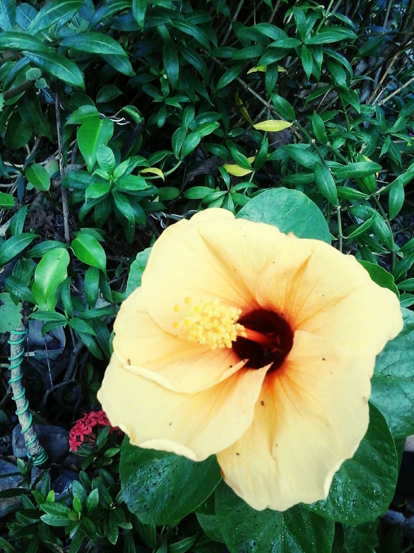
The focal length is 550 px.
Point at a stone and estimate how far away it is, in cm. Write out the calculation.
Location: (46, 440)
Endpoints: (11, 440), (68, 443)
Size in pixels = √((68 − 11)² + (443 − 440)²) = 57 px
Actual size ≈ 5.3 cm
Depth = focal length × actual size ÷ size in pixels = 550 × 5.3 ÷ 57 = 51.1 cm
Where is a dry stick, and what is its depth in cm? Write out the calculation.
Location: (61, 166)
Endpoints: (55, 82), (67, 243)
Size in pixels = √((67 − 55)² + (243 − 82)²) = 161 px
Actual size ≈ 11.8 cm
Depth = focal length × actual size ÷ size in pixels = 550 × 11.8 ÷ 161 = 40.3 cm
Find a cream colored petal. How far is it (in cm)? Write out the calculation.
Location: (301, 426)
Endpoints: (253, 507), (348, 349)
Size in pixels = √((348 − 253)² + (507 − 349)²) = 184 px
Actual size ≈ 8.3 cm
Depth = focal length × actual size ÷ size in pixels = 550 × 8.3 ÷ 184 = 24.8 cm
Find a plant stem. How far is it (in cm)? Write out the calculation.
Location: (21, 397)
Endpoints: (13, 331), (36, 464)
Size in pixels = √((36 − 13)² + (464 − 331)²) = 135 px
Actual size ≈ 11.3 cm
Depth = focal length × actual size ÷ size in pixels = 550 × 11.3 ÷ 135 = 46.0 cm
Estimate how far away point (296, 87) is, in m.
0.53
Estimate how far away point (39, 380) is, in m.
0.56
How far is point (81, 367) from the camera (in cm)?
54.2
